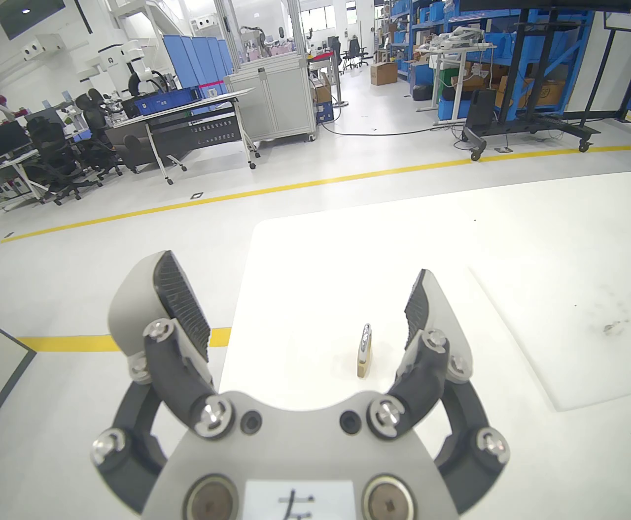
| z offset the spot at pixel 230,235 from the lock at 365,352 | 1.43 metres |
| larger camera distance the spot at pixel 67,245 or the spot at pixel 405,226 | the spot at pixel 67,245 |
| the spot at pixel 471,147 z-depth | 2.00 metres |
| the spot at pixel 404,29 or the spot at pixel 368,48 in front | the spot at pixel 404,29 |
